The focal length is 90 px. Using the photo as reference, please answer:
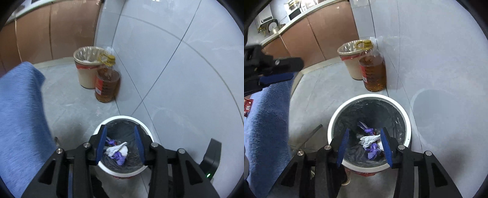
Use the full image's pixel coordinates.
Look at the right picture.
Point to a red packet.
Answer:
(247, 106)

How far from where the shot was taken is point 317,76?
95.6 cm

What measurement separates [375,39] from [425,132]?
751 mm

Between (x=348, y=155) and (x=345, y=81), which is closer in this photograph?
(x=348, y=155)

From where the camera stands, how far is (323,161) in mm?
58

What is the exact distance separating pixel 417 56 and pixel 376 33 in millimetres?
572

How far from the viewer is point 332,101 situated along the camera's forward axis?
2.310 ft

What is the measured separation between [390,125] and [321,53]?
1.07 meters

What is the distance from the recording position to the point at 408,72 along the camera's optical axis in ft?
0.68

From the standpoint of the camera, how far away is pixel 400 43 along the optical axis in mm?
201

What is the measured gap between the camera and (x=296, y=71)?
85 mm

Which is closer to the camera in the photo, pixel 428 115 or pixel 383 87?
pixel 428 115

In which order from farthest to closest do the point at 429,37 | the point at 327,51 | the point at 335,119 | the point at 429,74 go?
the point at 327,51, the point at 335,119, the point at 429,74, the point at 429,37

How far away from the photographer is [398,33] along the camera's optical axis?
18.2 centimetres

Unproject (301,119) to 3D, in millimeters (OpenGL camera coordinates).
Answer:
(-544, -114, -665)

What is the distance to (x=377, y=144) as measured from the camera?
0.39 metres

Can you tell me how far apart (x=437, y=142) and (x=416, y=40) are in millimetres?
183

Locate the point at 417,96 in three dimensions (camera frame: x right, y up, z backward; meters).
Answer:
(0.117, 0.021, -0.183)
